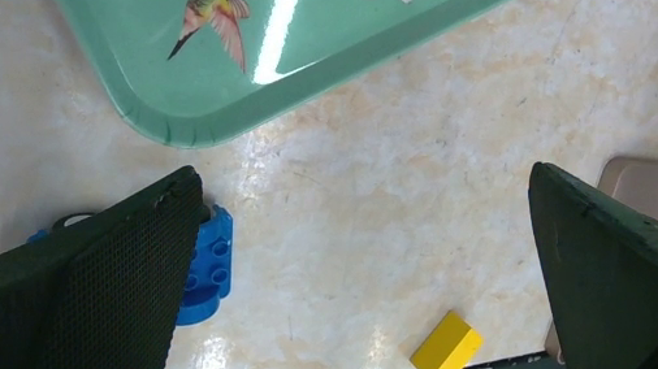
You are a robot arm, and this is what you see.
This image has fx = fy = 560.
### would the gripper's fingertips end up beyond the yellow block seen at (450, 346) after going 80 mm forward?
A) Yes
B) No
A

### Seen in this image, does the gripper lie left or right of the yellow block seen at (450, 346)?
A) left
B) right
A

